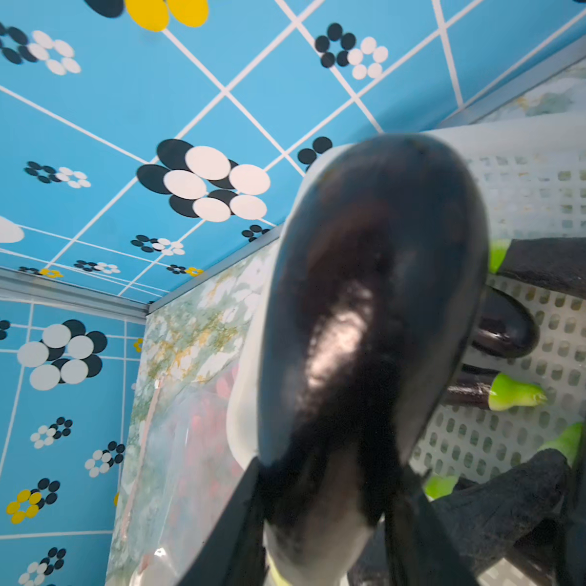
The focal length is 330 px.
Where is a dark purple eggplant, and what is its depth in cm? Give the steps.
Pixel: (507, 328)
Edges: (500, 357), (515, 300)
Span in pixels = sqrt((515 - 500)^2 + (357 - 300)^2) = 59 px
True span: about 3.8 cm
Depth = focal length * true span / span in pixels = 330 * 3.8 / 59 = 21.3 cm
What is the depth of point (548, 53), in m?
0.311
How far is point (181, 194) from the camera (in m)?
0.469
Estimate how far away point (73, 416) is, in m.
0.651
